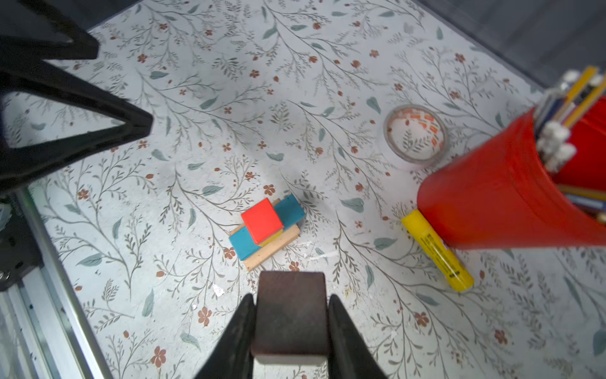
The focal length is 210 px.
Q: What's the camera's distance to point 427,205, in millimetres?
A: around 273 millimetres
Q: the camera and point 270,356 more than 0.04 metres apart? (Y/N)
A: Y
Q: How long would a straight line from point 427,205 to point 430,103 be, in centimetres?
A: around 17.1 centimetres
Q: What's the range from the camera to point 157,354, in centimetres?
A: around 25.1 centimetres
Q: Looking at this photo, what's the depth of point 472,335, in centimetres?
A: around 25.0 centimetres
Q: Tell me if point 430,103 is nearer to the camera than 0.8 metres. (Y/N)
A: Y
